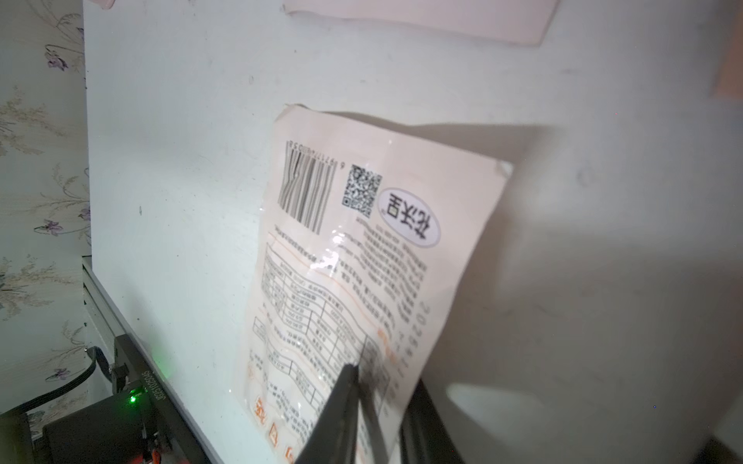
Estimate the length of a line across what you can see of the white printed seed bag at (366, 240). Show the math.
Physical size ~ 11.1 cm
Endpoints: (318, 416), (396, 133)
Apparent size = sqrt((396 - 318)**2 + (416 - 133)**2) = 294 px
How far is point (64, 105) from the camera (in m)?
0.364
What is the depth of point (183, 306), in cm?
20.5
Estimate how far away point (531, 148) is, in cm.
6.7
